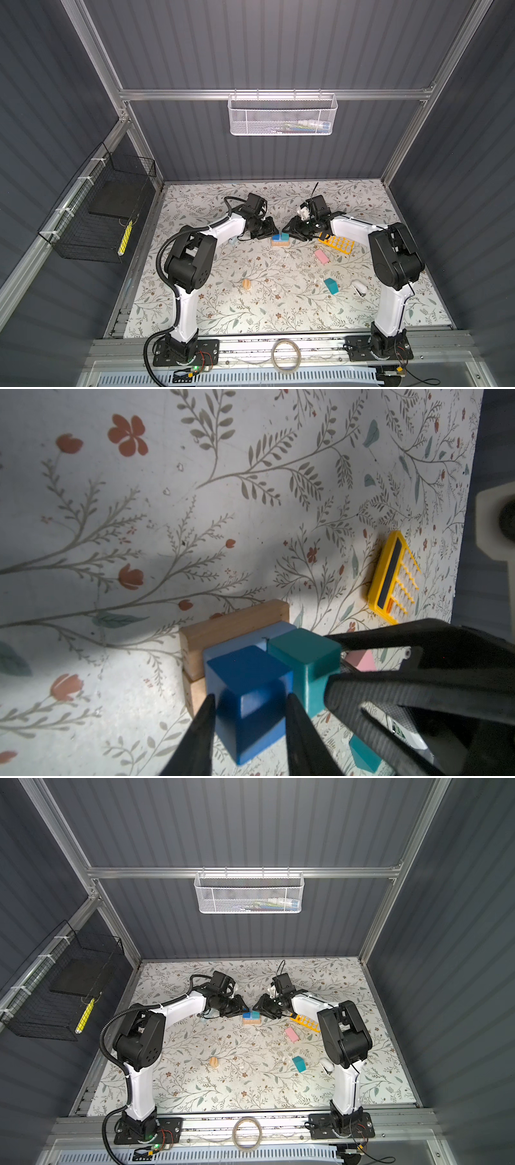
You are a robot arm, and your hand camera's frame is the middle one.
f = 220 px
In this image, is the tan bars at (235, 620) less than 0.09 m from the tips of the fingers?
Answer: yes
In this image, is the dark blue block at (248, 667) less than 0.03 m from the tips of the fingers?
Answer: yes
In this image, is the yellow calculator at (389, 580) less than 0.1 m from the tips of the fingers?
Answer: no
